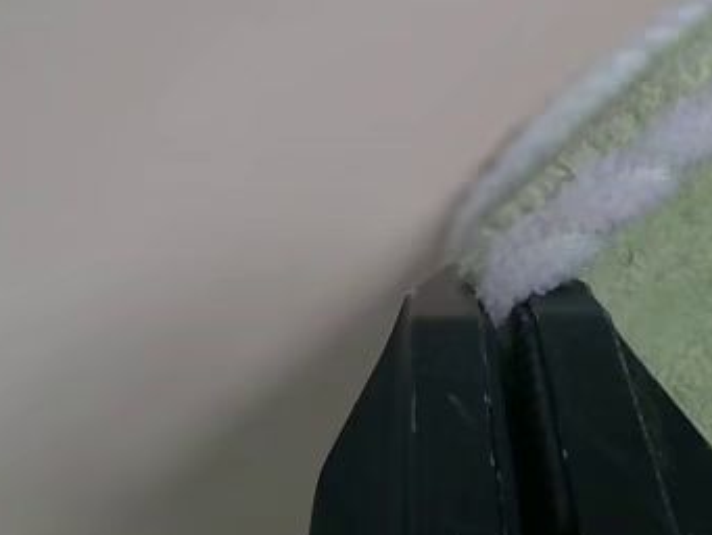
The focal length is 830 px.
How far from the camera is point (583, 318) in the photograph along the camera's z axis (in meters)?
0.08

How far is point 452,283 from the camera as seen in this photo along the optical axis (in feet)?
0.29

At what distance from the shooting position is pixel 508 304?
0.09 metres

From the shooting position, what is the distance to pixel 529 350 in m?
0.07

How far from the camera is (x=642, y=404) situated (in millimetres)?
69

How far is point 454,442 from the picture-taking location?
2.60 inches

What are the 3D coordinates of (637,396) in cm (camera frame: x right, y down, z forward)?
(2.4, 1.1, 7.0)

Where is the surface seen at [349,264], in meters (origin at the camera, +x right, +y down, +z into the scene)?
(-0.001, -0.001, 0.183)

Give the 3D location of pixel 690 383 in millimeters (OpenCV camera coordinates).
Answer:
(41, 14, 99)

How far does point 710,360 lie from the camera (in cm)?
9.9

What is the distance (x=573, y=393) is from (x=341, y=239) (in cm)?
12.1

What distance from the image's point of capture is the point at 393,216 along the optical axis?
0.603 ft

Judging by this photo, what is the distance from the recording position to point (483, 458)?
0.07 m
